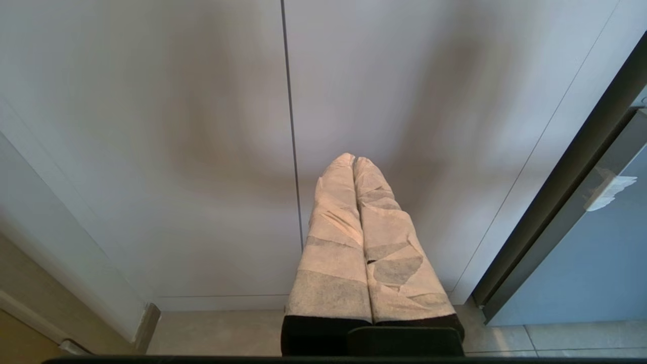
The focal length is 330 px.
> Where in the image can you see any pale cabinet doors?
(x=177, y=127)
